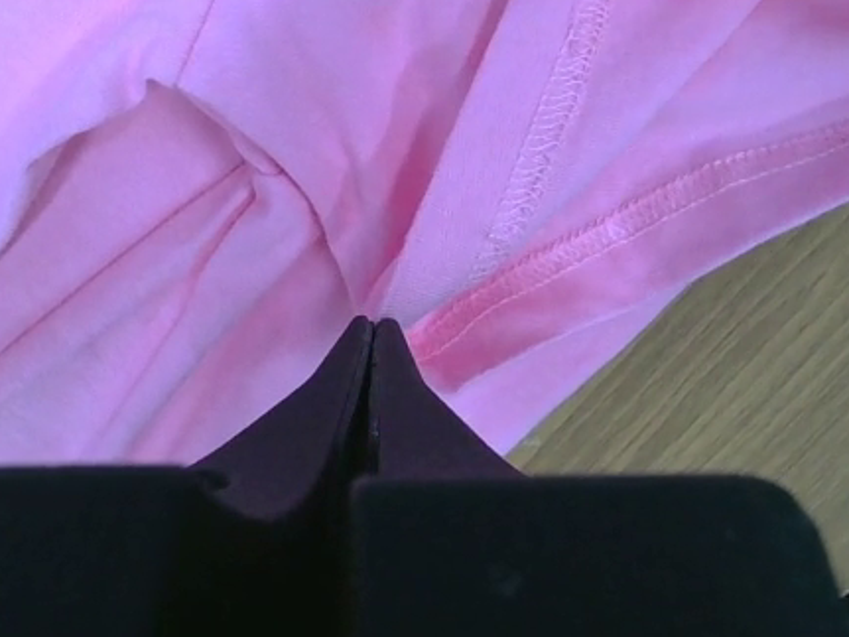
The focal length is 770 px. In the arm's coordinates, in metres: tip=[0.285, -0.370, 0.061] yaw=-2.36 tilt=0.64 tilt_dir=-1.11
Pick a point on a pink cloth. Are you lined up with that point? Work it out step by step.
Pink cloth: pixel (178, 60)
Spot straight below the gripper: (354, 300)
Offset right in the image ≈ -0.033 m
Offset up in the image ≈ 0.051 m
Image right, in the arm's axes = (cos(yaw), sin(yaw)) = (cos(-2.36), sin(-2.36)) = (-0.710, -0.704)
Image up, in the arm's axes = (-sin(yaw), cos(yaw)) = (0.704, -0.710)
Move = offset right · image right + offset up · image up = -0.033 · (-0.710, -0.704) + 0.051 · (0.704, -0.710) = (0.059, -0.013) m
Target = tip + move = (0.285, -0.370) + (0.059, -0.013) = (0.344, -0.383) m
Distance to move = √(0.059² + (-0.013)²) = 0.060 m
Lined up (within 0.02 m)? 0.060 ≥ 0.02, so no
